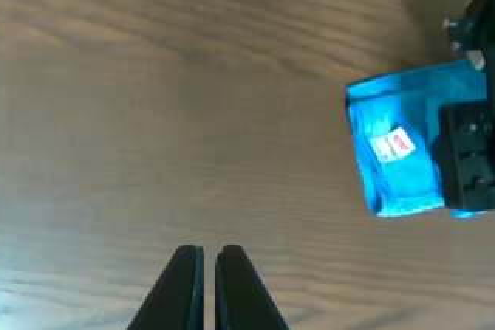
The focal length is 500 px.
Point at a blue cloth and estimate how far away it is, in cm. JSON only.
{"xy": [396, 99], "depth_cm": 40.0}
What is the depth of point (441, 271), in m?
0.418
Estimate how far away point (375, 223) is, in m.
0.409
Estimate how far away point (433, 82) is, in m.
0.400
